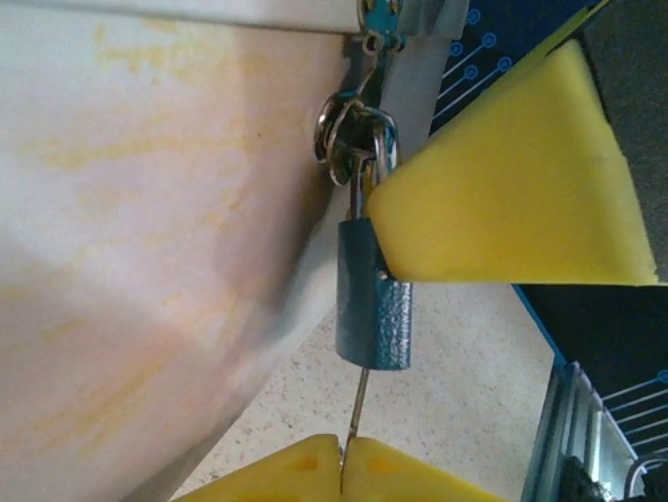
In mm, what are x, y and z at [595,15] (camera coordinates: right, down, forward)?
(36, -32, 72)

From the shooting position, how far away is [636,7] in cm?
7.1

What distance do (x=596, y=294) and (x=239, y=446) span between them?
0.58 metres

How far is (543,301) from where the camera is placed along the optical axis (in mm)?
701

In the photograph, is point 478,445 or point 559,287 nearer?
point 478,445

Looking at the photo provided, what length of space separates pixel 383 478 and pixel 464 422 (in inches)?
13.71

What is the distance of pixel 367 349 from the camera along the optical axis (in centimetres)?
8.7

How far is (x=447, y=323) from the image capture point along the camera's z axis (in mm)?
460

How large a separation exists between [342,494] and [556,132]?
58 millimetres

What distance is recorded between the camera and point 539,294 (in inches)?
27.62

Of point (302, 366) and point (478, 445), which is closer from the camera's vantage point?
point (302, 366)

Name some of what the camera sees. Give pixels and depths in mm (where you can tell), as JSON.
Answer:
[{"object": "key", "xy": [360, 407]}, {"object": "padlock", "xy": [375, 306], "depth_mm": 86}]

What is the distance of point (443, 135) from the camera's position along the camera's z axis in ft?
0.26

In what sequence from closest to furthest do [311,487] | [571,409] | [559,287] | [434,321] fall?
[311,487] < [434,321] < [571,409] < [559,287]

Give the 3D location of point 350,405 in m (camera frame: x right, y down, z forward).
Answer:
(0.009, 0.091, 0.304)

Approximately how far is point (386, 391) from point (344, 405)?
0.153ft

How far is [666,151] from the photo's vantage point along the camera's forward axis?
0.07m

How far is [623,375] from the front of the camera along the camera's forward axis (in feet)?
2.19
